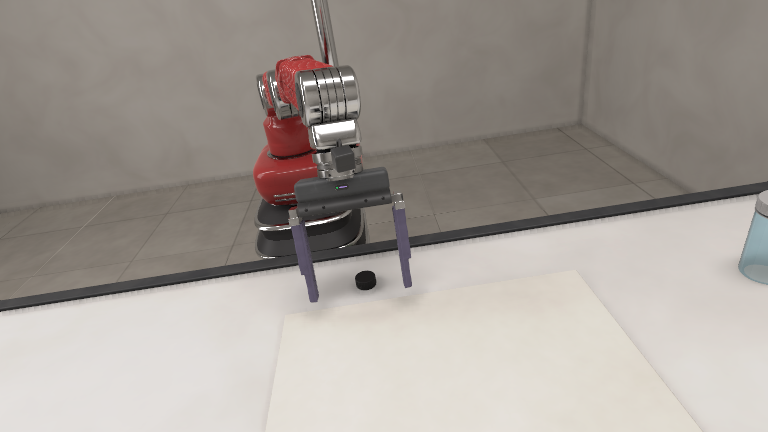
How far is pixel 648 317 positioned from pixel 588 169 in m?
2.527

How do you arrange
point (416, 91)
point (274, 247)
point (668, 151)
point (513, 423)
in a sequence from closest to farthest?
point (513, 423), point (274, 247), point (668, 151), point (416, 91)

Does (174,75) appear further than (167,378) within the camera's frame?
Yes

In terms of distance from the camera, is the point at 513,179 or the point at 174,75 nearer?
the point at 513,179

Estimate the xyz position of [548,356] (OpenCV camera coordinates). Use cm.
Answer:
(20.5, 17.5, 55.9)

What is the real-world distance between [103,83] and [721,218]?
12.012 ft

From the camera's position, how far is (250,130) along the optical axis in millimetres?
3432

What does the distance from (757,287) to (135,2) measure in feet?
11.592

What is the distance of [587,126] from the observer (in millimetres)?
3523

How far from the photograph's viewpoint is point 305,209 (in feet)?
2.011

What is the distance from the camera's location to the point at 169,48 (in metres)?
3.115

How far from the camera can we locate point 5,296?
2.482 meters

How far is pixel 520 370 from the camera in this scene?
1.791ft

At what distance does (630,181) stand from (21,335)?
9.408 ft

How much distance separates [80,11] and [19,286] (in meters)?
1.806

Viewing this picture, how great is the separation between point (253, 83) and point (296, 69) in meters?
2.831

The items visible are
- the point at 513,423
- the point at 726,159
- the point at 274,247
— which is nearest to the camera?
the point at 513,423

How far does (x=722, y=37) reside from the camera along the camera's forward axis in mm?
2100

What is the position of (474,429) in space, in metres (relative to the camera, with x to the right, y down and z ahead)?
(0.098, 0.232, 0.486)

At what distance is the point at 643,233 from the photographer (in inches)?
30.10

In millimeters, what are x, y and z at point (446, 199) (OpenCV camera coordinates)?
(389, -103, 2790)

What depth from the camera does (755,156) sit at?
6.629 feet

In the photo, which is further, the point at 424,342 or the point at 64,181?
the point at 64,181
